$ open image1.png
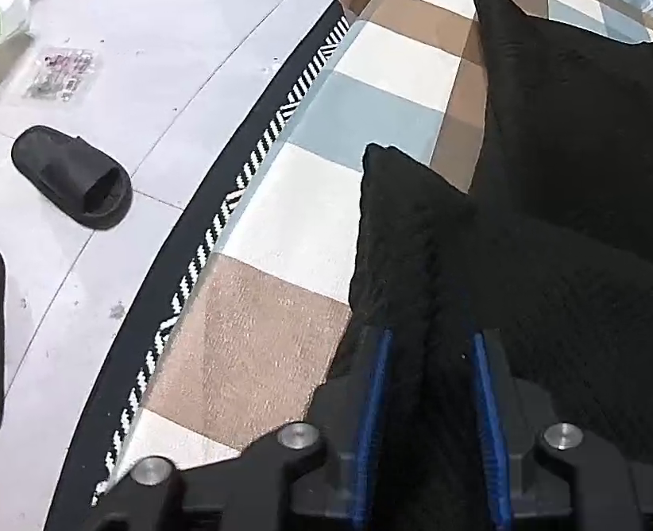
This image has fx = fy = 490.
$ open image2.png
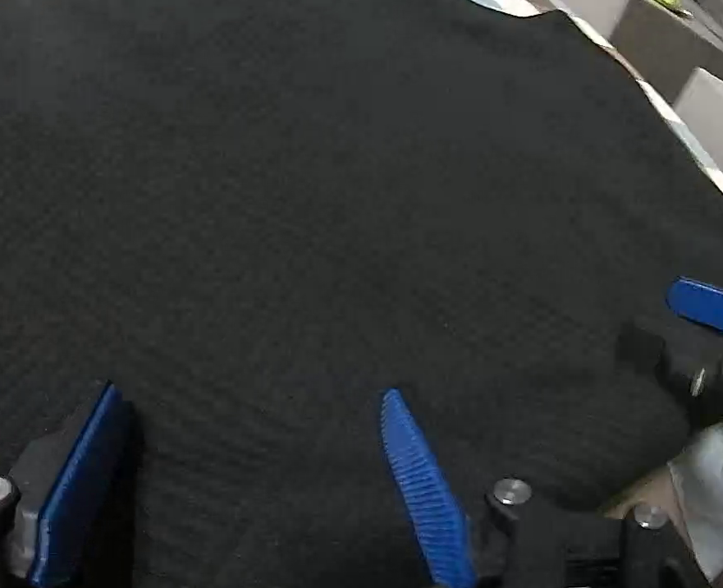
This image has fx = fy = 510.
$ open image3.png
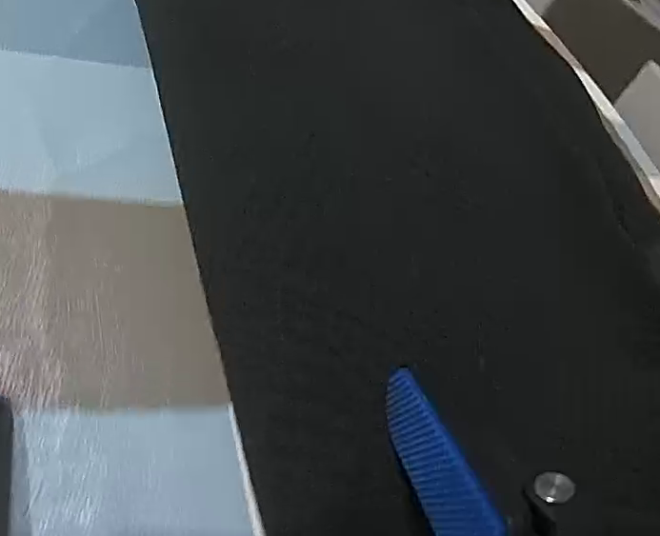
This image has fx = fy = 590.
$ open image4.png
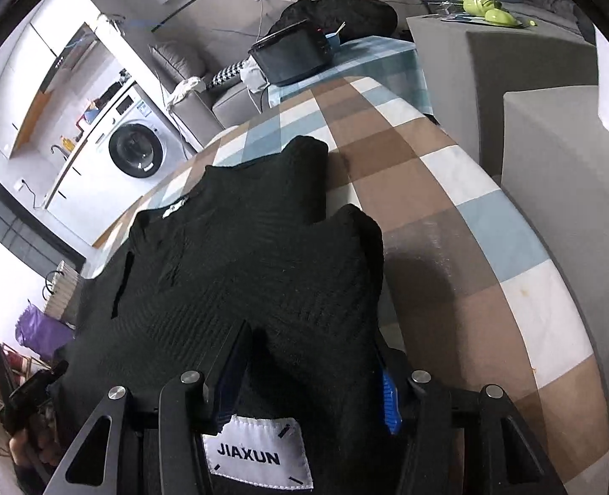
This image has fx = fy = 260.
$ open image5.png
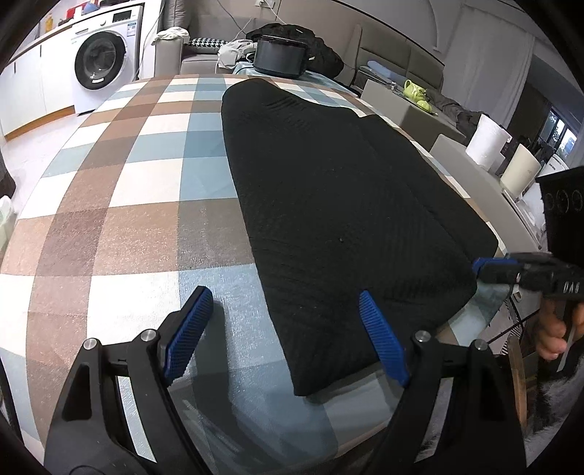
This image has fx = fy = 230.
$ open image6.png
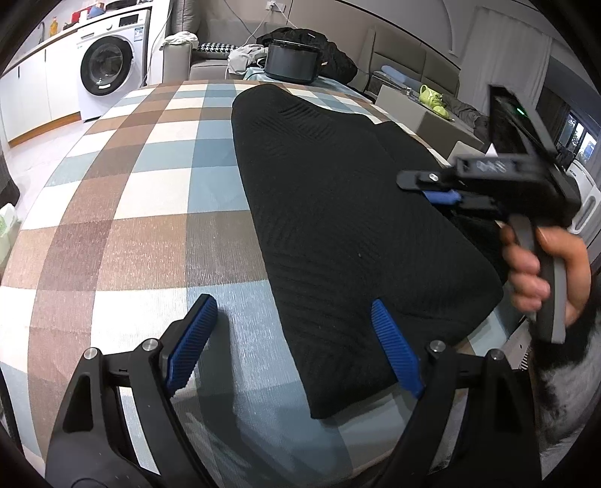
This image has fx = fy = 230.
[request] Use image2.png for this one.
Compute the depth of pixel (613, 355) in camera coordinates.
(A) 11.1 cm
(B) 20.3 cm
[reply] (B)
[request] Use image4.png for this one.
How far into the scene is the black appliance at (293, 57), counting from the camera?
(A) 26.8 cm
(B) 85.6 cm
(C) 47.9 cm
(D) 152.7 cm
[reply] (B)
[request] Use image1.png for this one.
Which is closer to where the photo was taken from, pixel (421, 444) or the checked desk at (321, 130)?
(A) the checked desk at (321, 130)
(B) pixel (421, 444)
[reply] (B)
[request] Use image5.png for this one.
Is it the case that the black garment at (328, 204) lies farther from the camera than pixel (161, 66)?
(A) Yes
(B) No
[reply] (B)
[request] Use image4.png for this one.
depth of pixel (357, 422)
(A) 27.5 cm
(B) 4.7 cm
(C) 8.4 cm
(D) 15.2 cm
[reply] (C)
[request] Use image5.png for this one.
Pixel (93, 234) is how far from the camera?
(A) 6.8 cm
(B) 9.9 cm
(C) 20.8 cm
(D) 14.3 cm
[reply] (D)
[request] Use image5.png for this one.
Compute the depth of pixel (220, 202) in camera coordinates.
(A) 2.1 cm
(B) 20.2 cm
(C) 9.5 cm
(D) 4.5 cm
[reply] (B)
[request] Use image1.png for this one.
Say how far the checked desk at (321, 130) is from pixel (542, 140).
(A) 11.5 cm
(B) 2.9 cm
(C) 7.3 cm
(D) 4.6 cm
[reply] (A)
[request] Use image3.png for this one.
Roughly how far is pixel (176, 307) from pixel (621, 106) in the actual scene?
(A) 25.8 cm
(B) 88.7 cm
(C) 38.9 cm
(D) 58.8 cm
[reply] (D)
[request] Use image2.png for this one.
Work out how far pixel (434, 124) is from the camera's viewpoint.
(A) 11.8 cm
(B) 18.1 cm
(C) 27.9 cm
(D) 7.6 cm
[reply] (C)
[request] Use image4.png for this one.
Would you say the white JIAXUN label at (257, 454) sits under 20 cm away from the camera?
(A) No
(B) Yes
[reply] (B)
